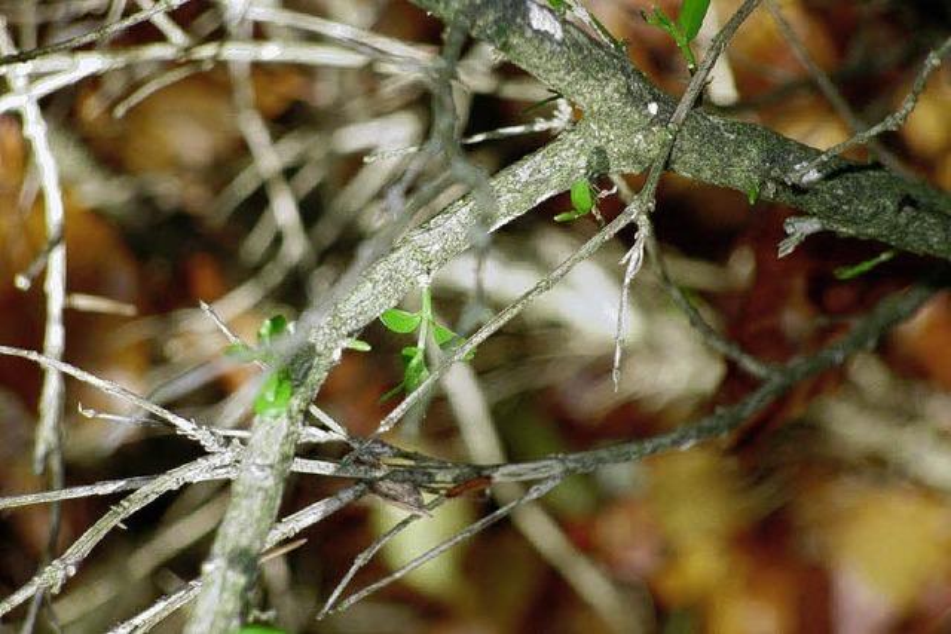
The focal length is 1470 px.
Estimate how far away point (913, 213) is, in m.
0.301
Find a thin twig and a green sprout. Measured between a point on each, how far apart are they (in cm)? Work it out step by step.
Thin twig: at (452, 542), depth ≈ 27.6 cm
Green sprout: at (418, 351), depth ≈ 26.1 cm
Gap across the image ≈ 3.7 cm
Depth gap = 27.6 - 26.1 = 1.5 cm
Total distance = sqrt(gap across the image^2 + depth gap^2) = sqrt(3.7^2 + 1.5^2) = 4.0 cm
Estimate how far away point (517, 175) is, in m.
0.261
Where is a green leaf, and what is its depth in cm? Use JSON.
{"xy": [864, 266], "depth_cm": 31.5}
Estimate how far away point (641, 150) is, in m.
0.267
